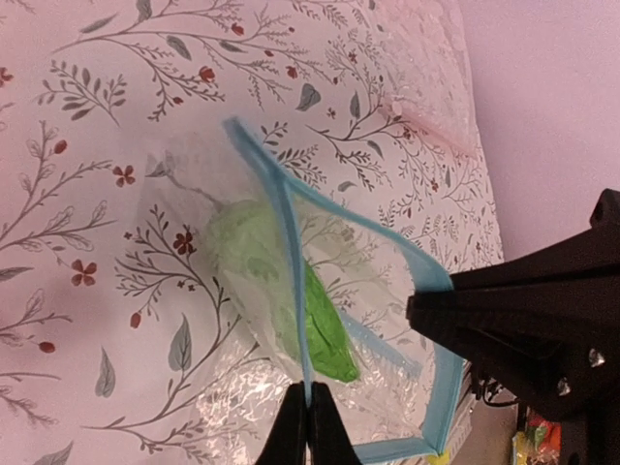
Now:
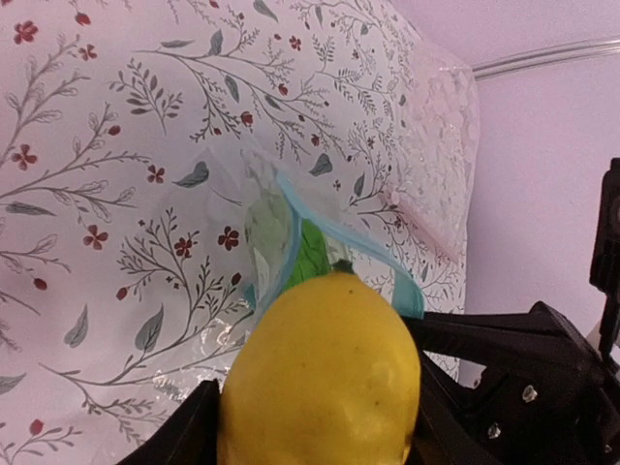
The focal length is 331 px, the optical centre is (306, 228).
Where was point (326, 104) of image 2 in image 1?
[292, 29]
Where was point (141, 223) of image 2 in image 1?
[128, 235]
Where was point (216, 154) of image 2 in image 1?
[184, 125]
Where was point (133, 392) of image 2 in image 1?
[187, 415]
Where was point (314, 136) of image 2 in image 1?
[289, 68]
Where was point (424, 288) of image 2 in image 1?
[452, 194]
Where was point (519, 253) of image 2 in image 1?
[535, 132]
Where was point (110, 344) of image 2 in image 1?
[144, 377]
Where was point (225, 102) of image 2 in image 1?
[175, 65]
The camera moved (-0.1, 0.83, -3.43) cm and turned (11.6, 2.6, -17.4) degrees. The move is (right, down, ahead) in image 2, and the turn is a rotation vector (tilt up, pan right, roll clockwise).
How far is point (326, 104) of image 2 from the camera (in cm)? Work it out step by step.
Match in image 1: (292, 29)
Lens distortion: too large to triangulate
Depth by eye ≈ 31.5 cm
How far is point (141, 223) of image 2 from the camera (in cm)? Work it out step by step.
Match in image 1: (128, 235)
Lens distortion: too large to triangulate
Depth by eye ≈ 18.2 cm
